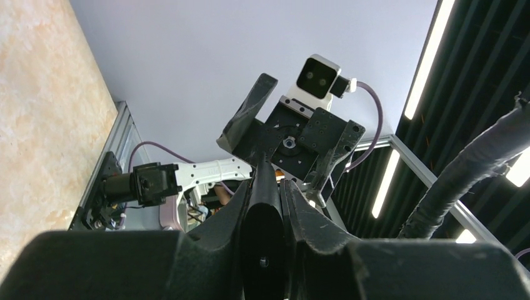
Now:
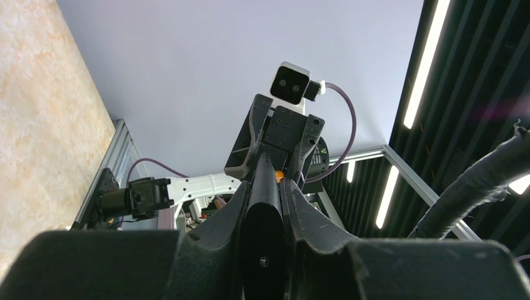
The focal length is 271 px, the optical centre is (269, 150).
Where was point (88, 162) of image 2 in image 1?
[91, 144]
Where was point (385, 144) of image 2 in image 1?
[392, 133]
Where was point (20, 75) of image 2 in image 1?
[19, 47]
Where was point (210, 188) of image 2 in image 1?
[217, 174]
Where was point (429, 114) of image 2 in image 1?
[431, 105]
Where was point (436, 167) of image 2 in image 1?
[435, 159]
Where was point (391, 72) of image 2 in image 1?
[403, 60]
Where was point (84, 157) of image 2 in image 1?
[86, 139]
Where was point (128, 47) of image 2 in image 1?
[132, 24]
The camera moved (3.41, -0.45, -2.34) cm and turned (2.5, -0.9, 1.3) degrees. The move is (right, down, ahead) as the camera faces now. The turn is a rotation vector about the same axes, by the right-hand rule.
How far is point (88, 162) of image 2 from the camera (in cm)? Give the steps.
In image 1: (91, 144)
Lens distortion: small
Without the rotation = (91, 144) rotated by (-2.5, 0.9, -1.3) degrees = (97, 160)
Disparity in x = 97 - 88 = 9 px, too small to triangulate
Depth by eye ≈ 58.1 cm
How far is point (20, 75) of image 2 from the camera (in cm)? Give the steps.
In image 1: (19, 47)
Lens distortion: small
Without the rotation = (19, 47) rotated by (-2.5, 0.9, -1.3) degrees = (28, 67)
Disparity in x = 28 - 20 = 8 px, too small to triangulate
Depth by eye ≈ 42.7 cm
